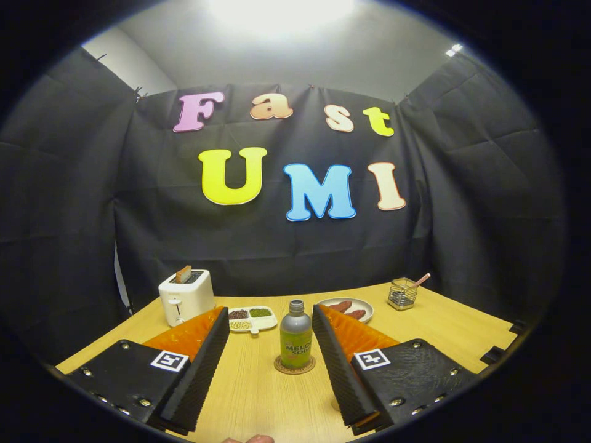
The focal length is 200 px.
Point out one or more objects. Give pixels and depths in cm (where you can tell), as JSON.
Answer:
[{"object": "small divided dish", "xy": [252, 318], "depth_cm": 52.6}, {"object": "desk", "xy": [444, 336]}, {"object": "wire mesh holder", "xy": [403, 292]}, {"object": "round coaster", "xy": [295, 371], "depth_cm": 29.0}, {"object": "bottle", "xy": [297, 336], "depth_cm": 28.3}, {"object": "plate", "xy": [347, 306], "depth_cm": 58.4}]

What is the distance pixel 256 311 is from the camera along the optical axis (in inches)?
22.75

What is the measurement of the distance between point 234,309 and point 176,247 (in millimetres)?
411

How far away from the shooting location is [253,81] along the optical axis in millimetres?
883

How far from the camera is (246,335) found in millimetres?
445

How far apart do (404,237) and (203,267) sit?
1013 millimetres

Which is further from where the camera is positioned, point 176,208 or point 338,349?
point 176,208

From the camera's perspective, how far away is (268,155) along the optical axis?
0.867 metres

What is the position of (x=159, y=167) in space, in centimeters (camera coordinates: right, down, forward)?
(-61.8, -29.7, 74.6)

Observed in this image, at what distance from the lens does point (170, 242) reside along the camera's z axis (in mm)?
751

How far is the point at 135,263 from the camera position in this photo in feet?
2.301

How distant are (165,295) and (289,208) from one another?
61.8 cm

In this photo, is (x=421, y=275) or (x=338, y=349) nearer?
(x=338, y=349)

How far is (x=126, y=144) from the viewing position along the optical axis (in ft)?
2.290

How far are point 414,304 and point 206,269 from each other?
823mm

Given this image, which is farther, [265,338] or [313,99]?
[313,99]

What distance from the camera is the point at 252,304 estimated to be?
0.667m

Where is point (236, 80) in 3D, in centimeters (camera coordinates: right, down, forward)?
(-30.9, -95.6, 86.2)
